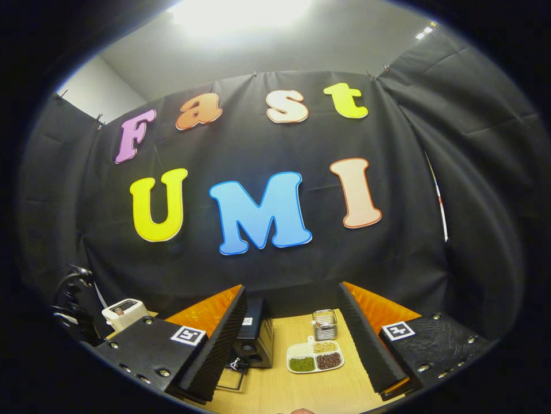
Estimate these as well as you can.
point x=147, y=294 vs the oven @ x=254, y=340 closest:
the oven @ x=254, y=340
